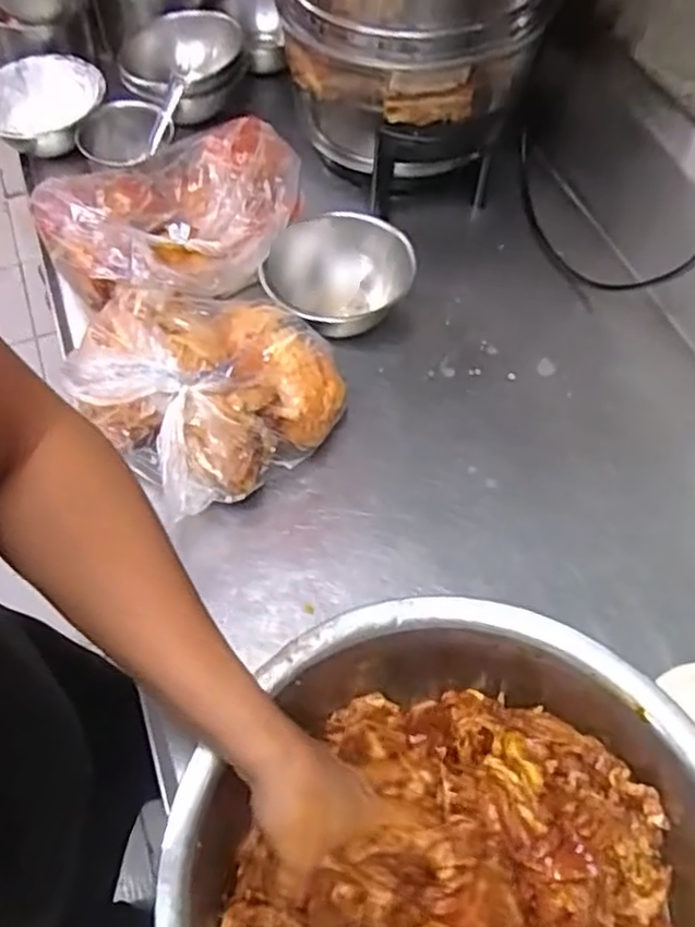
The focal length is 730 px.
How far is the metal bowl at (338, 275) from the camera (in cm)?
82.8
